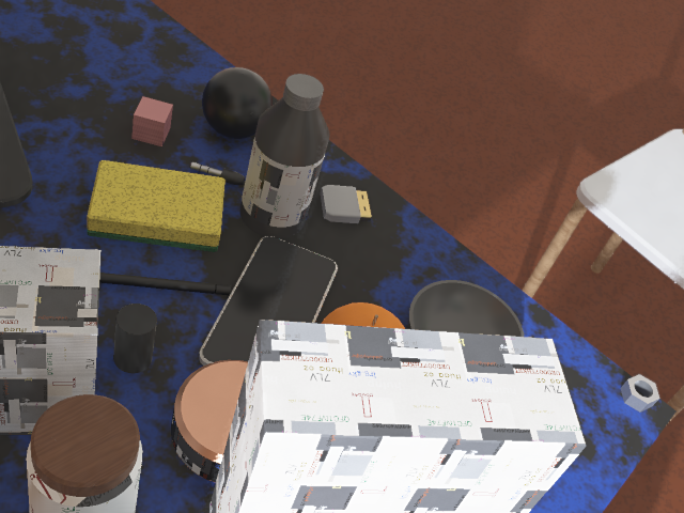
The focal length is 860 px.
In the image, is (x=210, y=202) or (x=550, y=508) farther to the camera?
(x=210, y=202)

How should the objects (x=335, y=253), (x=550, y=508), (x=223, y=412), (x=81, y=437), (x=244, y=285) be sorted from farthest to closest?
(x=335, y=253), (x=244, y=285), (x=550, y=508), (x=223, y=412), (x=81, y=437)

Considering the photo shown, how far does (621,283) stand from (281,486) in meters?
1.939

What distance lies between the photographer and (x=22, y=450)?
0.577m

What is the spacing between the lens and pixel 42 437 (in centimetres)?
48.5

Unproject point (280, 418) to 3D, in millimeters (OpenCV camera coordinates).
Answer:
(-28, 74, 397)

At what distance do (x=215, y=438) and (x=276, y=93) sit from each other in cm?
192.4

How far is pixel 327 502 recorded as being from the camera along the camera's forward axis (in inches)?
17.63

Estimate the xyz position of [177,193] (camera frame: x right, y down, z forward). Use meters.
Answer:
(-0.140, -0.053, 0.735)

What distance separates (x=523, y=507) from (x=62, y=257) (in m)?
0.316

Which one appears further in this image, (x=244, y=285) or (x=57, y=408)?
(x=244, y=285)

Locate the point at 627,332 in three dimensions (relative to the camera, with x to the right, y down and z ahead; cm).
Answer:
(69.6, 18.6, 210.4)

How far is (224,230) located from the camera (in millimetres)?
753

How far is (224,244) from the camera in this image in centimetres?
74.2

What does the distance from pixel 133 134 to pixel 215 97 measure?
84mm

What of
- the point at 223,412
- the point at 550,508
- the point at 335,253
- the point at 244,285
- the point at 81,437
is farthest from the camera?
the point at 335,253

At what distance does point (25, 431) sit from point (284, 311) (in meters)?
0.216

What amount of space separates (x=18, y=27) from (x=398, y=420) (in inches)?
25.91

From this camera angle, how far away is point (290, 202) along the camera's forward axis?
28.71 inches

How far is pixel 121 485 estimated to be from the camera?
0.495m

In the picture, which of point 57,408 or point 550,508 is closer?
point 57,408

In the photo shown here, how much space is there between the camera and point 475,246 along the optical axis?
2183mm

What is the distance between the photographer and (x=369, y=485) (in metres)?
0.438
